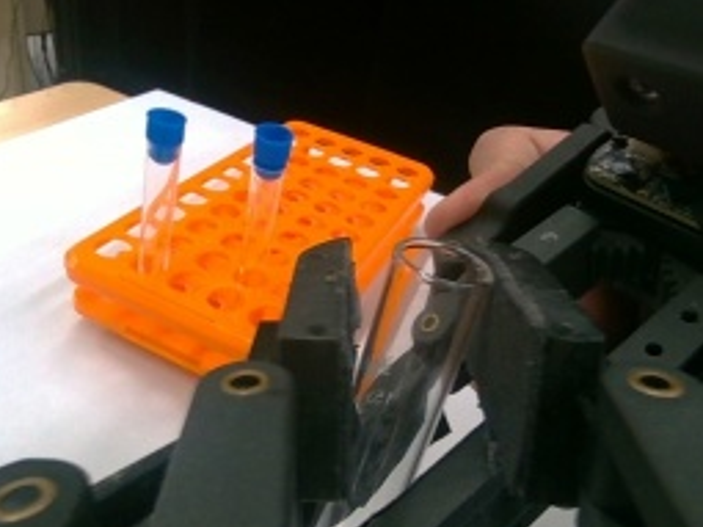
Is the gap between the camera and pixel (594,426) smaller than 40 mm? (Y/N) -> N
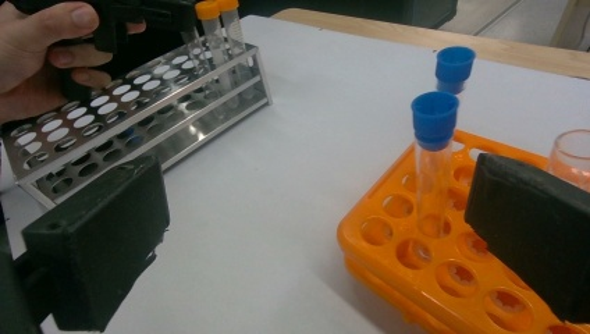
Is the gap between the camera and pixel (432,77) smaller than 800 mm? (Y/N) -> Y
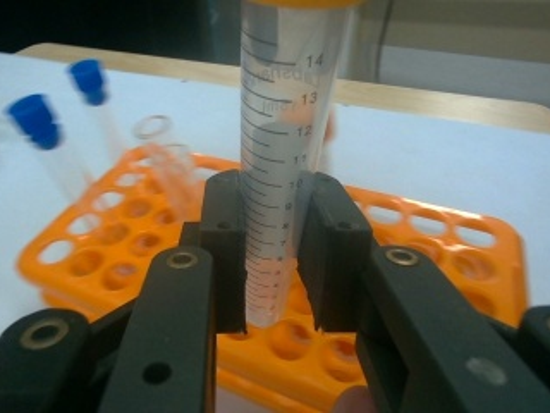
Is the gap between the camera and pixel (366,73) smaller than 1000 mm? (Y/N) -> N
